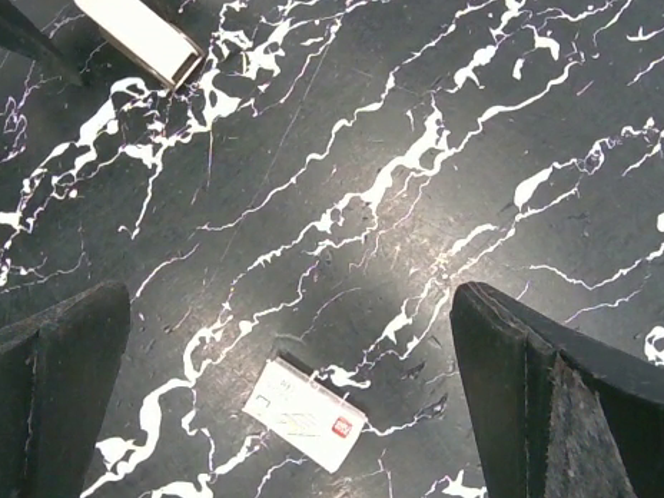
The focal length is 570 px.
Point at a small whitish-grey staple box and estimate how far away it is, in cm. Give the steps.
Position in the image: (289, 402)
Edge pixels: (258, 383), (352, 446)
Span in the image = √((352 − 258)² + (446 − 383)²) = 113 px
Physical span ≈ 5.5 cm
Distance = focal length × physical span / span in the image = 570 × 5.5 / 113 = 27.7 cm
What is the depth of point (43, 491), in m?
0.101
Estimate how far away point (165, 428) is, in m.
0.298
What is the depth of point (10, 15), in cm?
26.3
